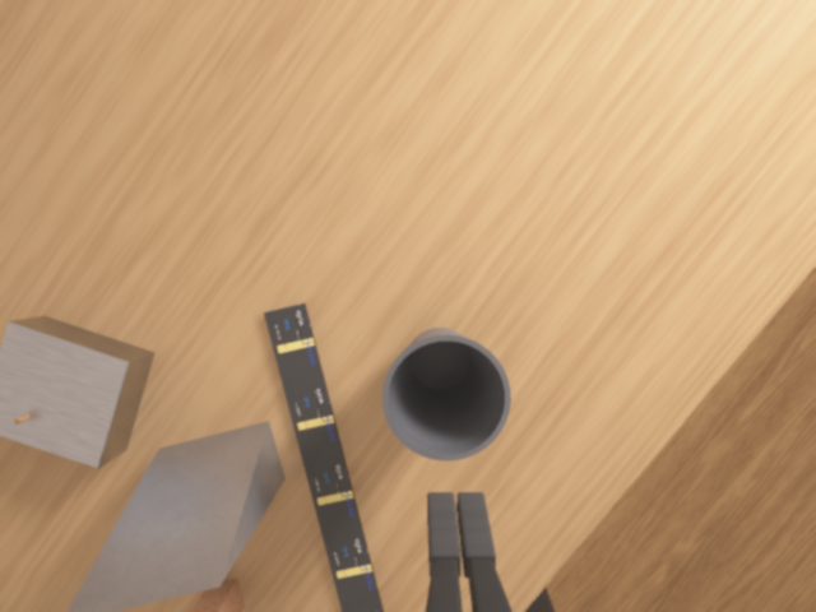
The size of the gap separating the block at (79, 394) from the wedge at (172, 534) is 0.9 in.
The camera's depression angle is 85 degrees.
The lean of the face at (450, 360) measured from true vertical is 90 degrees.
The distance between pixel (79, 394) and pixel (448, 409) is 9.4 in.
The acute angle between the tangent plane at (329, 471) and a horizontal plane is 0 degrees.
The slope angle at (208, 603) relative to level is 90 degrees.
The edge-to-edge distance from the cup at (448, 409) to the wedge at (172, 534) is 4.1 in.
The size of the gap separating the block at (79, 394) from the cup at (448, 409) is 6.9 in.
